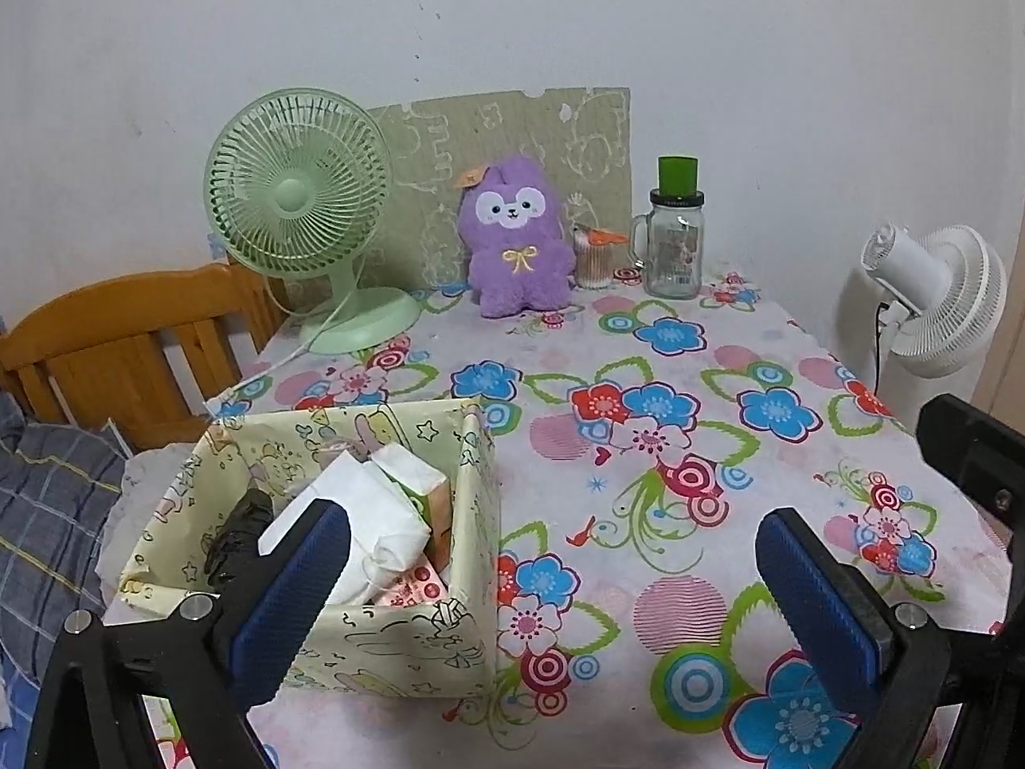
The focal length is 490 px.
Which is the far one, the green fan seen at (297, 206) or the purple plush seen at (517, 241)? purple plush
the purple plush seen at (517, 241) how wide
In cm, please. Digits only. 12.7
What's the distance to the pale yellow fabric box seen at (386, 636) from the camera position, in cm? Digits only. 17.3
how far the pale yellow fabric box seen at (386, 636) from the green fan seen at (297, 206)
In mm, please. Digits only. 427
